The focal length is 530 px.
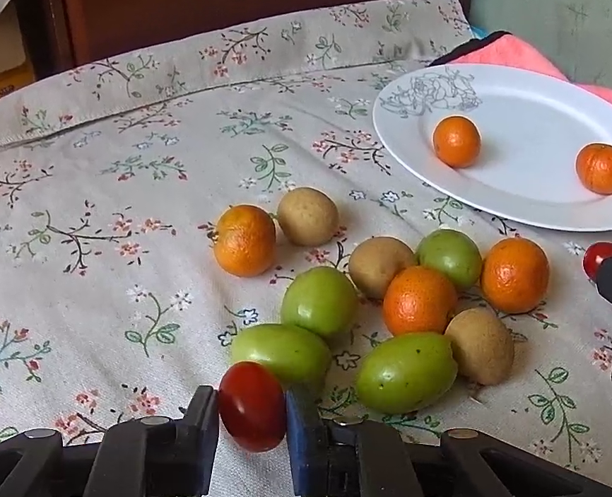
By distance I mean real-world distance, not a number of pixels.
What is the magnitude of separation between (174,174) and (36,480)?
0.238 meters

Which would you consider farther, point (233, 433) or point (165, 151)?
point (165, 151)

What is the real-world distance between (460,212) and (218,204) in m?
0.129

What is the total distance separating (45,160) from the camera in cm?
30.9

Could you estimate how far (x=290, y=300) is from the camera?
19.7 cm

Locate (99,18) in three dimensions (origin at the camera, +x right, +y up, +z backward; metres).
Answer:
(-0.156, 0.180, -0.359)

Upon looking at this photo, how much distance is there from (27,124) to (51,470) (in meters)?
0.321

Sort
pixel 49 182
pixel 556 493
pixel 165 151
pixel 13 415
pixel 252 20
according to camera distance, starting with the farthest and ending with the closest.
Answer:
pixel 252 20, pixel 165 151, pixel 49 182, pixel 13 415, pixel 556 493

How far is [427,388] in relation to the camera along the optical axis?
0.173 m

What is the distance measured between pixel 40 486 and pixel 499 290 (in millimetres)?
184

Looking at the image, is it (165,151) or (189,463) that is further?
(165,151)

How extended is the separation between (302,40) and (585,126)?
0.780 ft

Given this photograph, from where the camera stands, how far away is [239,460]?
0.547 ft

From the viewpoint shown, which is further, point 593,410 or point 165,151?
point 165,151

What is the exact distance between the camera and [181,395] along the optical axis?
0.187 metres

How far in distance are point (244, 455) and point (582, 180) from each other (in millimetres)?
244

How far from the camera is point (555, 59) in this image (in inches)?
19.62

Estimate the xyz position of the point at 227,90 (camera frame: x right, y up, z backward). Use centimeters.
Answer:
(-5.9, 12.2, -39.0)

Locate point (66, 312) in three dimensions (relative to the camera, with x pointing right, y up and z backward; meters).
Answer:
(-0.105, -0.028, -0.214)

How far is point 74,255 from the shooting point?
24.3 cm

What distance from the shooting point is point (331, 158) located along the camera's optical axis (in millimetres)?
311

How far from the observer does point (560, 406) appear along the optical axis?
0.604ft

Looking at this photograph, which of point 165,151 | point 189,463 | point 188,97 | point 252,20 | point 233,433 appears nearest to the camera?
point 189,463
